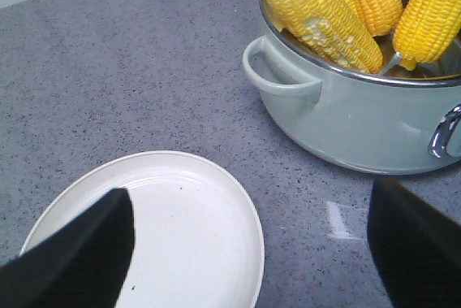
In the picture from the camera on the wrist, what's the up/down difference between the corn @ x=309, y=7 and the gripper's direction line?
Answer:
up 0.030 metres
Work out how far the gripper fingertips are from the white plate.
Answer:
0.241 metres
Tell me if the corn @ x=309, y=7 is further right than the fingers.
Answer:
yes
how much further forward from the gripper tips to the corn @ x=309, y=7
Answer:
0.209 metres
